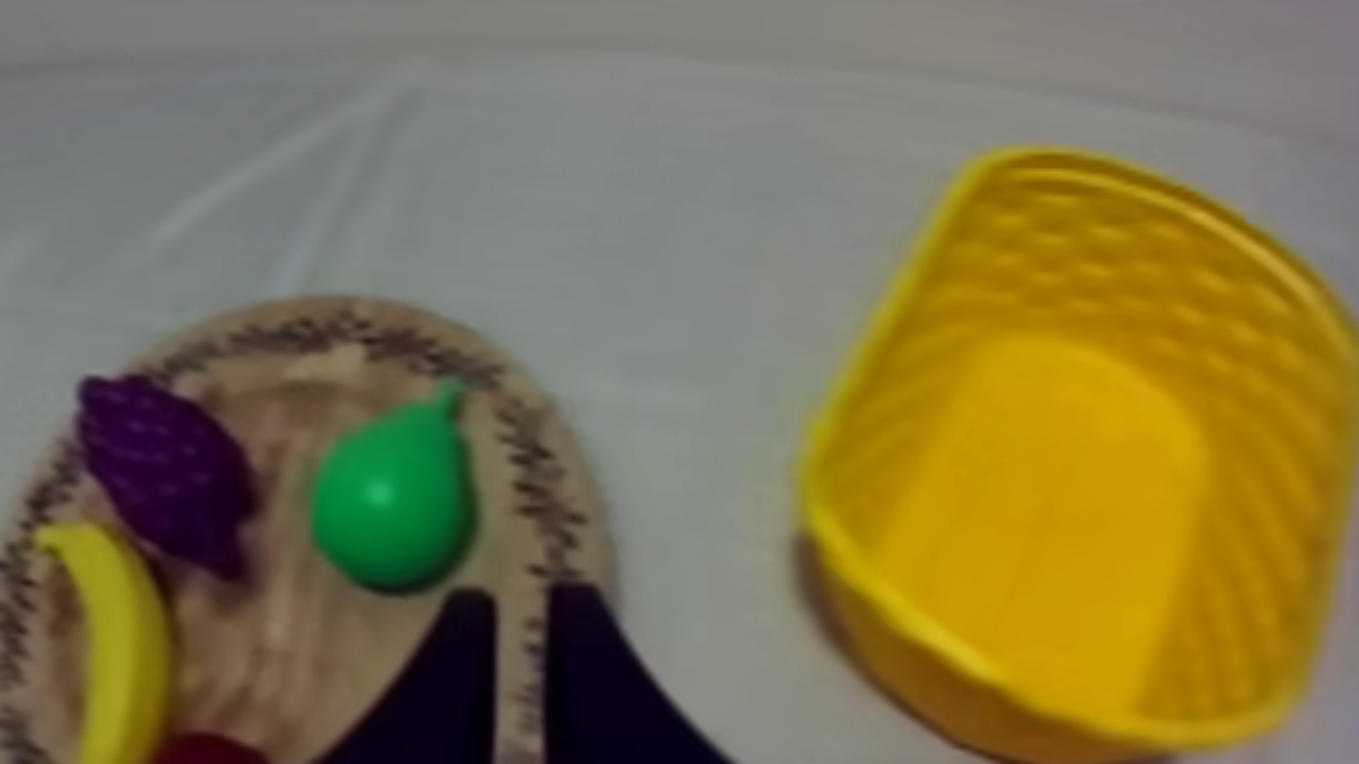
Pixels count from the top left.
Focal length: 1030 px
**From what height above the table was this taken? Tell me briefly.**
It's 15.2 inches up.

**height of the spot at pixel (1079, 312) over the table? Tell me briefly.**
Its height is 1.0 inches.

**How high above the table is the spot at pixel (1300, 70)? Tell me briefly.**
It's 1.8 inches up.

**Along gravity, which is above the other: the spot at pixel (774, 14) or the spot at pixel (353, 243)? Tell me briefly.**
It's the spot at pixel (774, 14).

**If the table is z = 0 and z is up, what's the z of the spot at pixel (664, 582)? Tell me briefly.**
It's 0.0 inches up.

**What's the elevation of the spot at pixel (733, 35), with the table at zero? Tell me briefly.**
It's 0.6 inches up.

